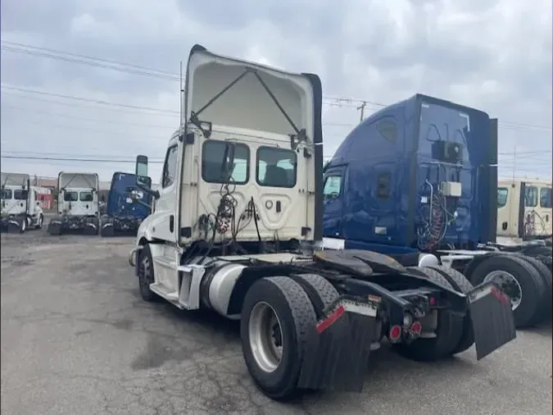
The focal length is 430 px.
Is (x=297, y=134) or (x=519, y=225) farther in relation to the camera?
(x=519, y=225)

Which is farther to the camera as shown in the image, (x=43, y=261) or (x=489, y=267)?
(x=489, y=267)

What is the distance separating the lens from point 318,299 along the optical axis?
3.40 metres

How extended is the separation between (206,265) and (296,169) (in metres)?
2.04

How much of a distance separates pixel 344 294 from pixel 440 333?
3.87 feet

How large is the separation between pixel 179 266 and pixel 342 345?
273 cm

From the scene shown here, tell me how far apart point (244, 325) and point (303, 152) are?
121 inches

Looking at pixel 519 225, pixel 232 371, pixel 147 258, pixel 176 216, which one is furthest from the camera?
pixel 519 225

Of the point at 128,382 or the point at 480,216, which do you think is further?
the point at 480,216

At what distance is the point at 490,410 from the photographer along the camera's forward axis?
3312 millimetres

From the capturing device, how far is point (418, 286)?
13.1 ft

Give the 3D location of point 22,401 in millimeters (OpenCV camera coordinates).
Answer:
(-1058, 807, 1790)

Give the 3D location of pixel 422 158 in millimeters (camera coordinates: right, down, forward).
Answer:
(2377, -794, 7000)

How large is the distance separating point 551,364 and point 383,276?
5.04 ft

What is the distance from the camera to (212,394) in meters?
3.54

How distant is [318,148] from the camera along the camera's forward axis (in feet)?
20.7

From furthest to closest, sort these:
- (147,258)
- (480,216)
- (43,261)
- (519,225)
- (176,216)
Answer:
1. (519,225)
2. (480,216)
3. (147,258)
4. (176,216)
5. (43,261)

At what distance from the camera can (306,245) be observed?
6305 millimetres

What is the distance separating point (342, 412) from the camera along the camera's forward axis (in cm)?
329

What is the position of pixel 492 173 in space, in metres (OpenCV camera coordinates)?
(3.84, -0.60, 7.63)

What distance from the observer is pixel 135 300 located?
21.8 ft

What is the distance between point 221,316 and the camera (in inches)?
231

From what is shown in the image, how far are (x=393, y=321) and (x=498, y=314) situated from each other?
1.08 metres
